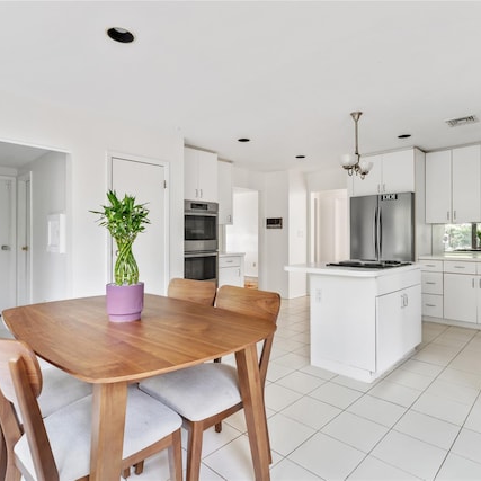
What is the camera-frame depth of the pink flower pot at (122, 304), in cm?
155.2
